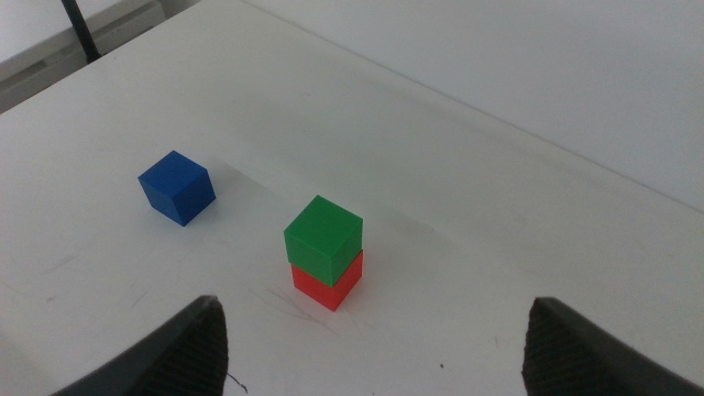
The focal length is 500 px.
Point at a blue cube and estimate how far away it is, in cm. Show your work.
Position in the image: (176, 187)
Edge pixels: (157, 163), (200, 212)
Apparent span = √((200 - 157)² + (212 - 163)²) = 65 px
Real span ≈ 6.8 cm
Depth = focal length · real span / apparent span = 500 · 6.8 / 65 = 52.3 cm
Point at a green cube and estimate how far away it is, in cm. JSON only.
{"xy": [323, 233], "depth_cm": 42.4}
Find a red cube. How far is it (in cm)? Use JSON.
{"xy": [331, 295], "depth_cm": 46.4}
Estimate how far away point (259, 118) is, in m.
0.660
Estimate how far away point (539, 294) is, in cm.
50.6
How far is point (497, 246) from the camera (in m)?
0.541
